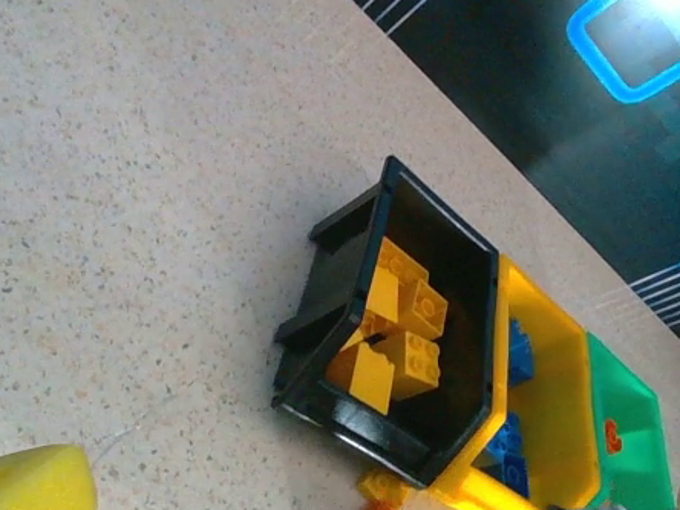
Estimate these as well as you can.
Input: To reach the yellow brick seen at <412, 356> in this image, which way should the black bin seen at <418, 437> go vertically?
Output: up
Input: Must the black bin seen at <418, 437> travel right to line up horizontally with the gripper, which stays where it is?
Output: no
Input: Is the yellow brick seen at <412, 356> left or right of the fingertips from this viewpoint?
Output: right
